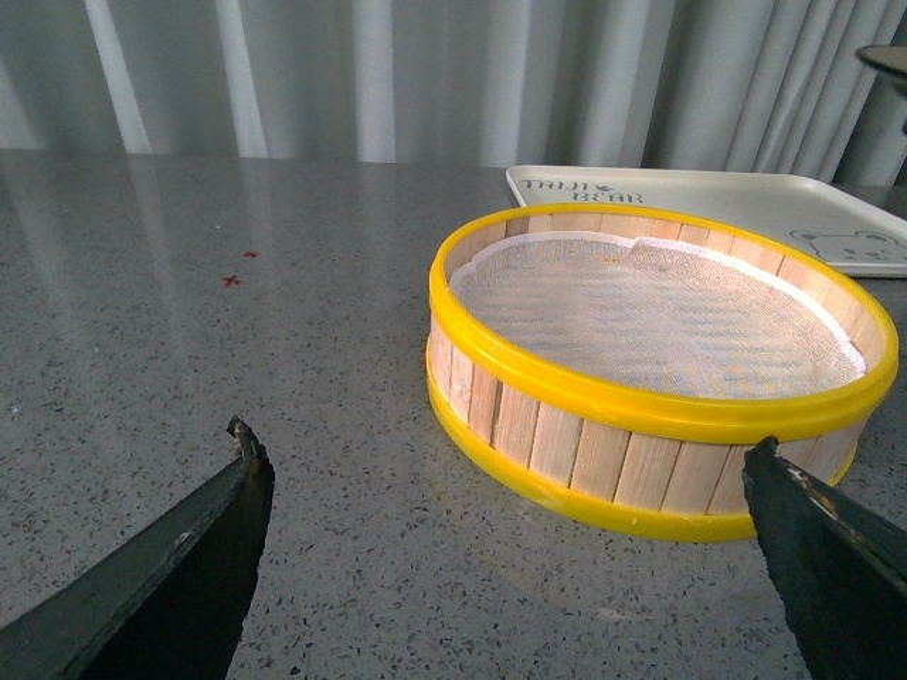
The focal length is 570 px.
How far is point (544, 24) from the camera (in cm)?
62.5
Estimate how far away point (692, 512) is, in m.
0.22
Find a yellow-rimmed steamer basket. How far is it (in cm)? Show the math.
Pixel: (621, 456)
Edge pixels: (432, 325), (867, 419)
Size in pixels = √((867 − 432)² + (419 − 325)²) = 445 px
True size ≈ 17.9 cm
Depth = focal length × true size / size in pixels = 570 × 17.9 / 445 = 22.9 cm
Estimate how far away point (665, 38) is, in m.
0.64
